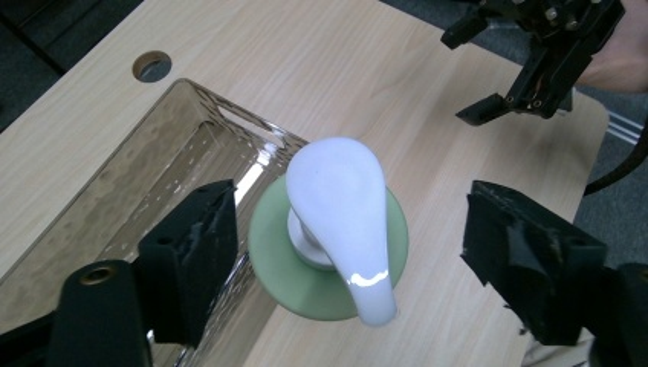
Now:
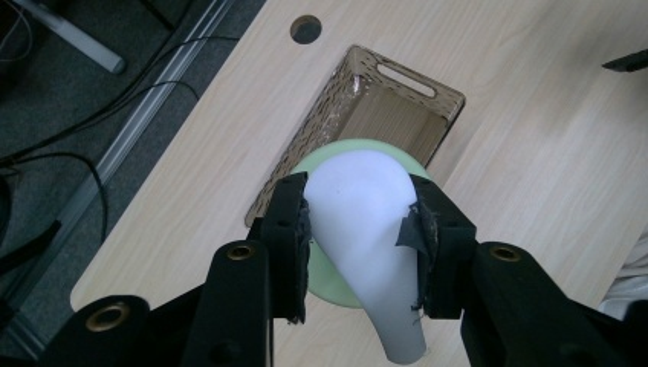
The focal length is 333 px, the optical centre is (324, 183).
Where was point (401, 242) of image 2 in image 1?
moved
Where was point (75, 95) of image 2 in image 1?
out of view
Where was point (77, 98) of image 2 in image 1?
out of view
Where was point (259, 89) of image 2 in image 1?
[79, 132]
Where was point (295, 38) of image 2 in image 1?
[139, 77]
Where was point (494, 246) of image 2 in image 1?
on the gripper
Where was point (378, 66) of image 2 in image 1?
[218, 109]
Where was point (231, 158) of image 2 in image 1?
[18, 221]
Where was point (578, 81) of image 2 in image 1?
[455, 139]
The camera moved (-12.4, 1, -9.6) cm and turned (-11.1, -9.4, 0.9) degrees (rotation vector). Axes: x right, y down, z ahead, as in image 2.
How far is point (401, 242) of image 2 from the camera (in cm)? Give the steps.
In image 1: it moved, so can't triangulate
Depth by eye ≈ 9.0 cm
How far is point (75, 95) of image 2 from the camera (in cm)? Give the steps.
In image 1: out of view, so can't triangulate
Depth by eye ≈ 132.4 cm
